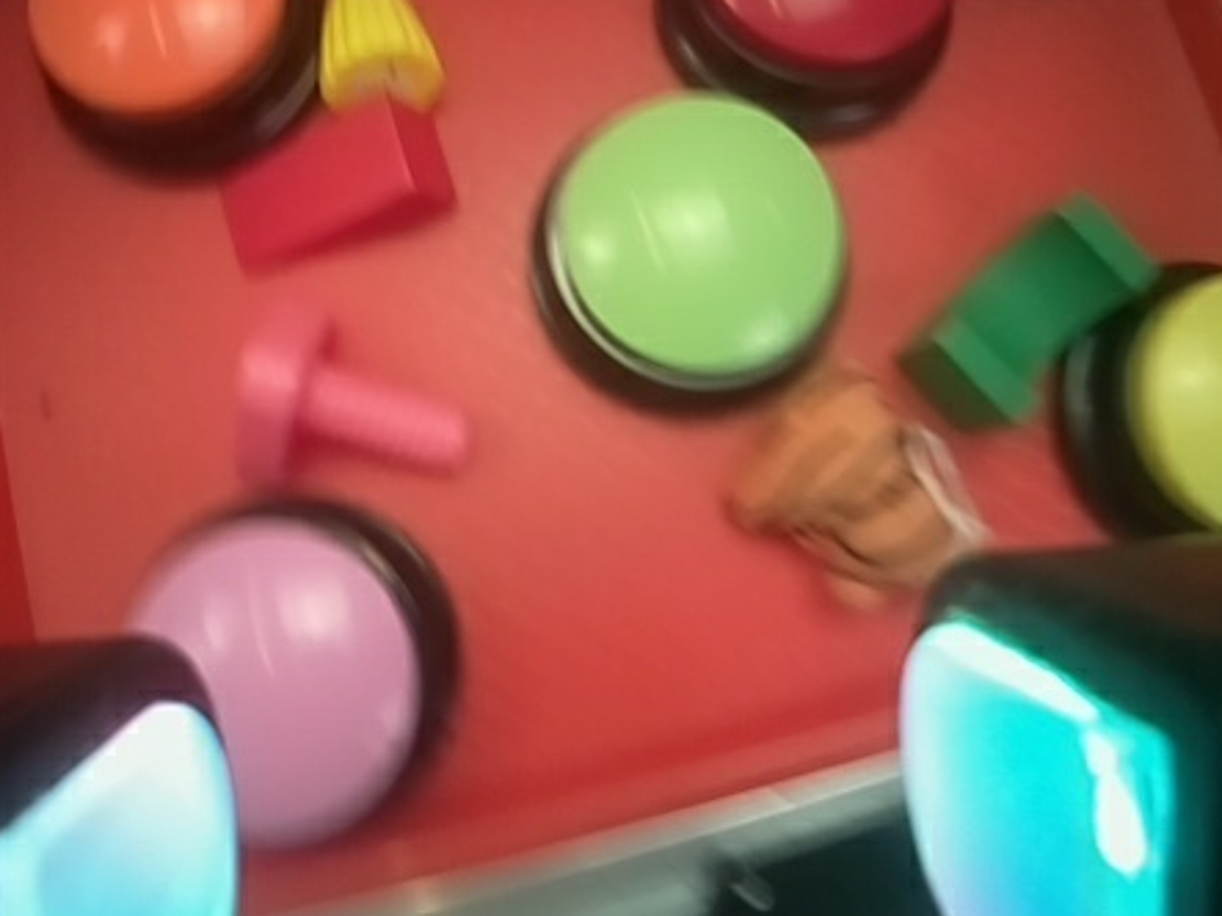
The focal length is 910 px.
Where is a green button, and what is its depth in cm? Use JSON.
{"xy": [693, 219], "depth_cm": 22.4}
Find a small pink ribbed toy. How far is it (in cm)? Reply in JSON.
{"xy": [302, 401], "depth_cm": 22.0}
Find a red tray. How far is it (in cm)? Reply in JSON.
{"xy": [663, 663], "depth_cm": 24.1}
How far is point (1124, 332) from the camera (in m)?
0.23
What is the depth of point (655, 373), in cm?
22.6
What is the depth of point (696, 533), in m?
0.25
